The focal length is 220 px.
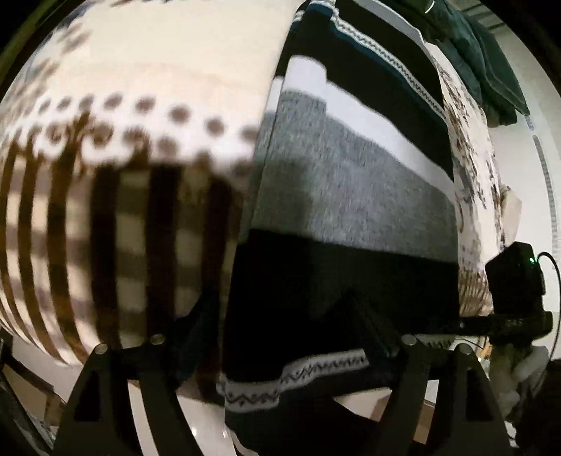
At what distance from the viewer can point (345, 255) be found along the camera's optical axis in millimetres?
123

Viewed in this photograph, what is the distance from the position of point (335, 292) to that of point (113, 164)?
136 millimetres

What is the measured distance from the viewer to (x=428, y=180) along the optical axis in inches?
6.68

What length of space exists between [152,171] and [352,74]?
165 mm

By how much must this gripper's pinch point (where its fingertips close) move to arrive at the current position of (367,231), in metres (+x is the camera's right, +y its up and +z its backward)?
(0.055, 0.038, 0.000)

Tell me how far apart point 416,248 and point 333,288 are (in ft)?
0.296

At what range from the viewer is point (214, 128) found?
3.72 inches

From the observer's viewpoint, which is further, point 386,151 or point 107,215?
point 386,151

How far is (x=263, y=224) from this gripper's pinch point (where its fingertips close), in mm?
49

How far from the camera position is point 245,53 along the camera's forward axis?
10.1cm

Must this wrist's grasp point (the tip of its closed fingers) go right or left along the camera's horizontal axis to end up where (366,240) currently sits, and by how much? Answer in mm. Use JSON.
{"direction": "right", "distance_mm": 54}

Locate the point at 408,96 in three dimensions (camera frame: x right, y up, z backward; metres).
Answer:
(0.137, 0.152, -0.167)

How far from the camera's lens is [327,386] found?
115 millimetres

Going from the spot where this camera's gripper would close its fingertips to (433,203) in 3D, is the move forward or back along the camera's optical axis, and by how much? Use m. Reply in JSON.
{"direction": "forward", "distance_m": 0.040}

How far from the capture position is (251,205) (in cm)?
10.3

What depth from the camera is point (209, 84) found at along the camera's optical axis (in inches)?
3.64

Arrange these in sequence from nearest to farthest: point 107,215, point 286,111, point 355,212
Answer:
point 107,215 → point 286,111 → point 355,212

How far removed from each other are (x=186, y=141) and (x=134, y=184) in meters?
0.032

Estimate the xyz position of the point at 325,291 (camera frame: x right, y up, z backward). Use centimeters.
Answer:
(2.4, -3.0, -11.6)

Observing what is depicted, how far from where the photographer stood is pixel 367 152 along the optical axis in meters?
0.135

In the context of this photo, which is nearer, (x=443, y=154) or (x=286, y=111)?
(x=286, y=111)

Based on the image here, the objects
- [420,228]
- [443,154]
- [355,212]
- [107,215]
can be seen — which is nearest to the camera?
[107,215]

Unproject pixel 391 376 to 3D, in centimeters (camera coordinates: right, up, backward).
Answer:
(4.2, -5.4, -6.2)

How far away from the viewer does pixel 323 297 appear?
115 millimetres

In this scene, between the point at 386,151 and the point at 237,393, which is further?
the point at 386,151

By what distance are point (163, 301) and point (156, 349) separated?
2.8 centimetres

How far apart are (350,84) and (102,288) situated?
209mm
